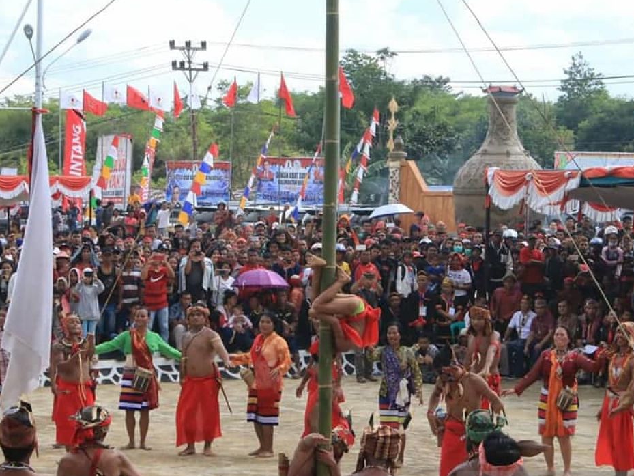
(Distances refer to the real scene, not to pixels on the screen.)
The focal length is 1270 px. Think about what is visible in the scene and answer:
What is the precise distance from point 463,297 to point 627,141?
53.0m

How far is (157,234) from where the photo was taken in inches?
1083

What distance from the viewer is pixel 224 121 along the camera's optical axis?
249ft

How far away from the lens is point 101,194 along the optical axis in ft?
113

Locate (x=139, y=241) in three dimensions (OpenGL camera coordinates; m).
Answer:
(-3.28, -0.06, -23.59)

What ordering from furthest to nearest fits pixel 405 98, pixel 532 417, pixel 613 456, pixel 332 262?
pixel 405 98 → pixel 532 417 → pixel 613 456 → pixel 332 262

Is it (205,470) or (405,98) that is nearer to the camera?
(205,470)

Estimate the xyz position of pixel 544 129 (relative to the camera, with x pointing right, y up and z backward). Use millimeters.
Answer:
(12007, 5716, -67035)

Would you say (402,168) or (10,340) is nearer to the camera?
(10,340)

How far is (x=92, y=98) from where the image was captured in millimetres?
36520

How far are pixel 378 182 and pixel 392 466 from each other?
4198 centimetres

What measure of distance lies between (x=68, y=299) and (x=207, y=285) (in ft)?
7.88

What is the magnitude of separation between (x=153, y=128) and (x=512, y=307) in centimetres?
1345

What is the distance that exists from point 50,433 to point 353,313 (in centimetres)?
849

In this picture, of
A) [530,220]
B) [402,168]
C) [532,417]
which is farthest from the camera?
[402,168]

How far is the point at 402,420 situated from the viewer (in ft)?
45.2

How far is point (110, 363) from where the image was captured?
19994 millimetres

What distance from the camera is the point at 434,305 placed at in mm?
20143

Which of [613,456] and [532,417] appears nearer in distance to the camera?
[613,456]

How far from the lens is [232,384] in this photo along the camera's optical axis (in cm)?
1992

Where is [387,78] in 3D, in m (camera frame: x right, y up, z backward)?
(3.32, 7.44, -59.68)

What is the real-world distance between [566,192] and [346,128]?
38954 mm

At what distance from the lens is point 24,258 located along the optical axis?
9.36 m
